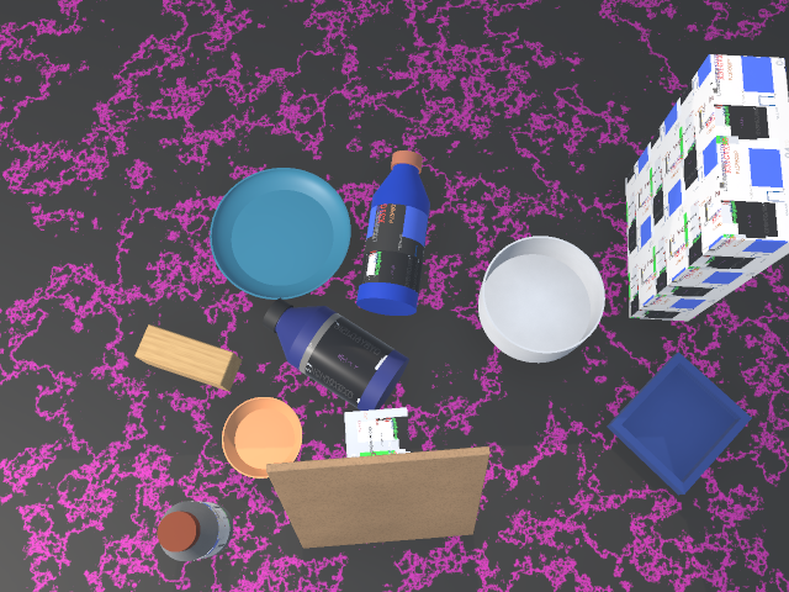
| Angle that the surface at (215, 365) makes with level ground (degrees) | 0° |
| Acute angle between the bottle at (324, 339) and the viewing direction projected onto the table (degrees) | 56° |
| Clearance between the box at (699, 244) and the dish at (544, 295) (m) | 0.036 m |
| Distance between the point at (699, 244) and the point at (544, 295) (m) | 0.191 m |
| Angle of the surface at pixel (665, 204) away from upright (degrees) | 0° |
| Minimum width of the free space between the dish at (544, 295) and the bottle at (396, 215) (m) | 0.057 m |
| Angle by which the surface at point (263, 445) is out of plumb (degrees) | 90° |
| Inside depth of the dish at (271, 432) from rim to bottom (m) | 0.014 m |
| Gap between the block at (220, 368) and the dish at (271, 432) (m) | 0.020 m |
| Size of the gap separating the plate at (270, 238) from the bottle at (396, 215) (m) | 0.018 m |
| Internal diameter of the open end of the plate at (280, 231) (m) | 0.134 m |
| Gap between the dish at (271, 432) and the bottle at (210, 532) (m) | 0.033 m |
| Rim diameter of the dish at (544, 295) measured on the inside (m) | 0.107 m |
